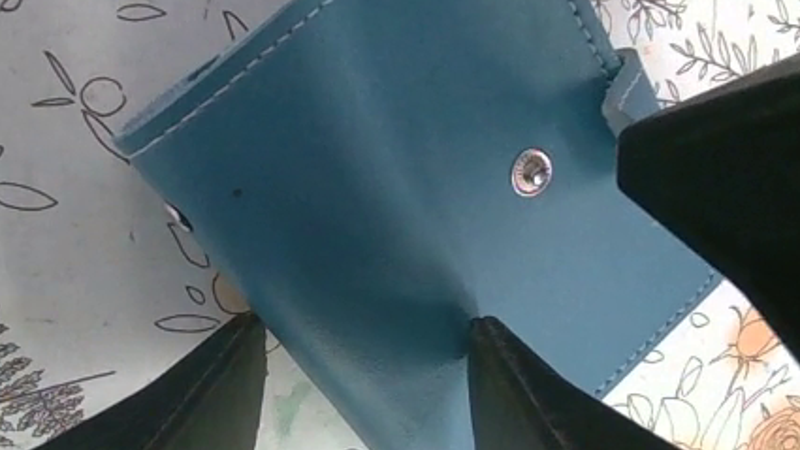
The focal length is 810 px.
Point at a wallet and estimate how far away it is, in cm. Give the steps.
Location: (377, 155)
Opposite edges: (278, 339), (626, 51)
Size in pixels = √((626 − 278)² + (339 − 51)²) = 452 px
Real size ≈ 8.1 cm
Distance = focal length × real size / size in pixels = 810 × 8.1 / 452 = 14.5 cm
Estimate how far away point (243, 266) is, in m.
0.131
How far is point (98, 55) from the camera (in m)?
0.131
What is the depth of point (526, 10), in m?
0.137
